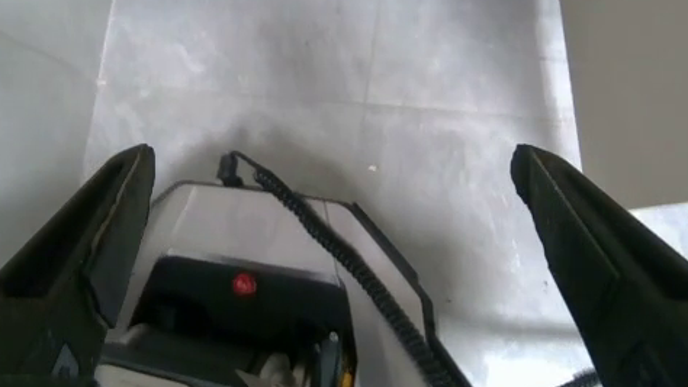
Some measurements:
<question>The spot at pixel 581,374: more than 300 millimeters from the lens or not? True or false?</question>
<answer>true</answer>
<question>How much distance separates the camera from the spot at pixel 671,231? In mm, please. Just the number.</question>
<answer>748</answer>
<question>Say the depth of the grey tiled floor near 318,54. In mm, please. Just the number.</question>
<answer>866</answer>
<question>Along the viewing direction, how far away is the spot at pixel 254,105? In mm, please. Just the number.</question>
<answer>881</answer>
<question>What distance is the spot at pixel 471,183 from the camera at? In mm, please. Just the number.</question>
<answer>805</answer>
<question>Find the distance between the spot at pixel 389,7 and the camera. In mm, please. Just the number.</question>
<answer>847</answer>
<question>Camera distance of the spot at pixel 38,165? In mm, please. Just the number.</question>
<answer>825</answer>
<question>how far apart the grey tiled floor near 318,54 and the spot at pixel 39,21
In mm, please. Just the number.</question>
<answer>497</answer>
